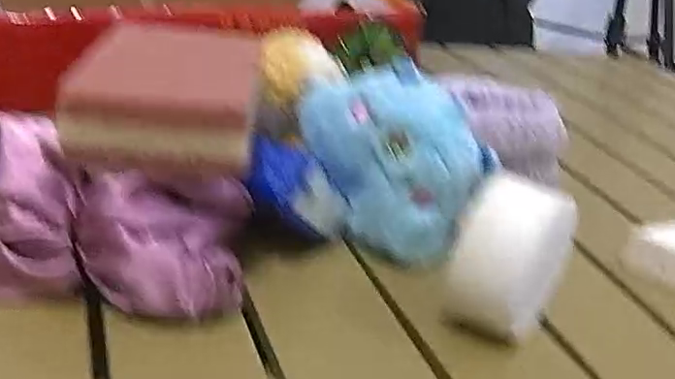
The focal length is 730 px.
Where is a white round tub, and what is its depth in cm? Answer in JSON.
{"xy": [513, 259], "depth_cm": 24.9}
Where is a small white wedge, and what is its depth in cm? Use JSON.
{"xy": [668, 254], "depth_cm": 31.6}
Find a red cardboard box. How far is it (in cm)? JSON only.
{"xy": [8, 66], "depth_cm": 44.1}
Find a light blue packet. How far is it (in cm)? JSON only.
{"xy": [392, 162], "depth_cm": 30.5}
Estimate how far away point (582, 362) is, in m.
0.265
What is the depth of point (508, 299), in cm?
25.2
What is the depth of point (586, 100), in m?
0.595
